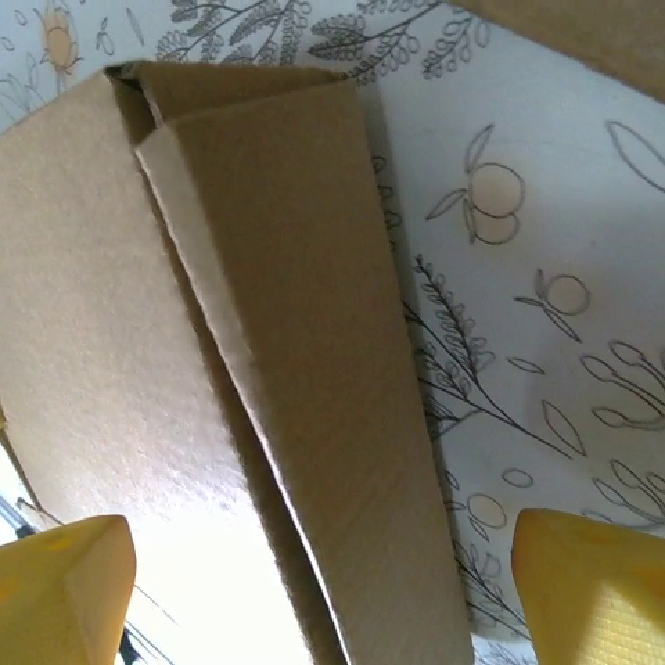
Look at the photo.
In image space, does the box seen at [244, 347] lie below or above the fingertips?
In the picture, the box seen at [244, 347] is above the fingertips.

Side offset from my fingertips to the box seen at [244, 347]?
0.011 meters left or so.

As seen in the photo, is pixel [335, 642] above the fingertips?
No.

